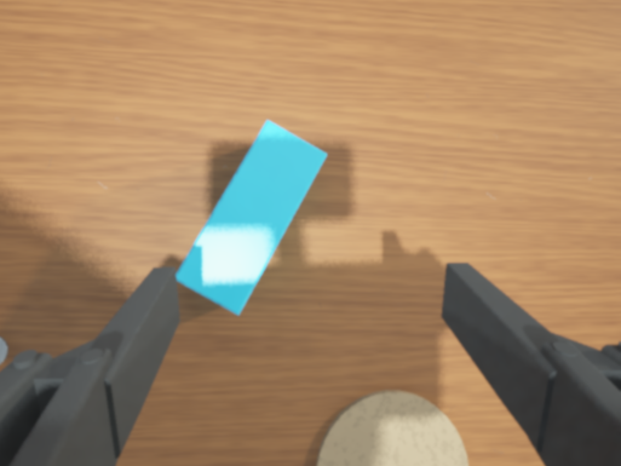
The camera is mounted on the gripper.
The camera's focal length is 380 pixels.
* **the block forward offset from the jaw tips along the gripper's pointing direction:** 7cm
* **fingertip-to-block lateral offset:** 3cm left
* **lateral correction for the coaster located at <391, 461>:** Right
